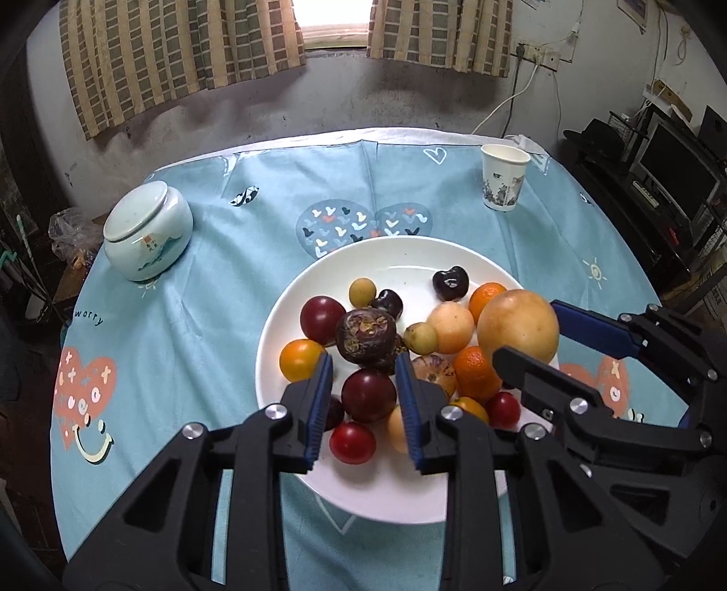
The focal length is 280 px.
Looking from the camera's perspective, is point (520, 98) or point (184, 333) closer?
point (184, 333)

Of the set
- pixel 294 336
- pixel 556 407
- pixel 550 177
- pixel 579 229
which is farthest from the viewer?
pixel 550 177

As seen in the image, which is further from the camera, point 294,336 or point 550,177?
point 550,177

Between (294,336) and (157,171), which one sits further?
(157,171)

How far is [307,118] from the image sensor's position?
832 mm

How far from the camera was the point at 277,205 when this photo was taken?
35.2cm

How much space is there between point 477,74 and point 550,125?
427 mm

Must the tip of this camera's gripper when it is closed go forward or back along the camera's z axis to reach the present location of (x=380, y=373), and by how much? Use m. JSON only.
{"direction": "forward", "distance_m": 0.064}

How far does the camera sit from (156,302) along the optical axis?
0.869 ft

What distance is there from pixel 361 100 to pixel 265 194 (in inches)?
27.00

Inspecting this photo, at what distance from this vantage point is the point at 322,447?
0.185 meters

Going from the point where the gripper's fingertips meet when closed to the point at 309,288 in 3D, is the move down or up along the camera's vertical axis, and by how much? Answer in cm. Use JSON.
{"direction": "up", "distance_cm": 3.4}

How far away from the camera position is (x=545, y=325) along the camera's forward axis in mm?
110

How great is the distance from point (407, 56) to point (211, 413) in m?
0.923

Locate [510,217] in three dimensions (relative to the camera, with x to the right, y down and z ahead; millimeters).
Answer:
(206, -98, 345)

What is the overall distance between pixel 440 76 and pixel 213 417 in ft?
3.529

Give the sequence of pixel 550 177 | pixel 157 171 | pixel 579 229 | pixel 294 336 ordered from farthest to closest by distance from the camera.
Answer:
pixel 157 171, pixel 550 177, pixel 579 229, pixel 294 336

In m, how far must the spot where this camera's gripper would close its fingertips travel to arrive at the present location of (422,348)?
0.089

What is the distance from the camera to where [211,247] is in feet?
1.024

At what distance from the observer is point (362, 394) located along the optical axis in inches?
7.14

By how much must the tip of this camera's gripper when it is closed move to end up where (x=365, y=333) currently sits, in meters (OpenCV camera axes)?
(0.002, -0.002, 0.067)

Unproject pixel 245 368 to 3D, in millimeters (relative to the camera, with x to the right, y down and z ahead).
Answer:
(-106, 72, 228)

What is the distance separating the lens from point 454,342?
21.8cm

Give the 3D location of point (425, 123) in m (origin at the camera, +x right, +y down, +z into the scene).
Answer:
(0.230, -0.614, 0.897)

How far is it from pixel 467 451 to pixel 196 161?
23.73 inches

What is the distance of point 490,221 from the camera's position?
1.116 feet

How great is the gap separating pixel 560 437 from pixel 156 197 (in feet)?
1.327
